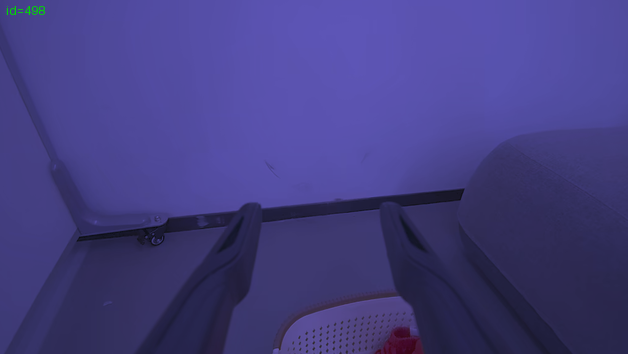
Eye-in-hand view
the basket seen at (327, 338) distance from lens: 19.8 in
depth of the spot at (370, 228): 34.1 in
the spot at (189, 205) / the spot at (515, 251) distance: 30.9 in
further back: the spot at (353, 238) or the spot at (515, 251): the spot at (353, 238)
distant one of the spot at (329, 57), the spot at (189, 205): the spot at (189, 205)
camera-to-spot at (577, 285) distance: 16.7 in
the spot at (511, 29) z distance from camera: 28.7 in
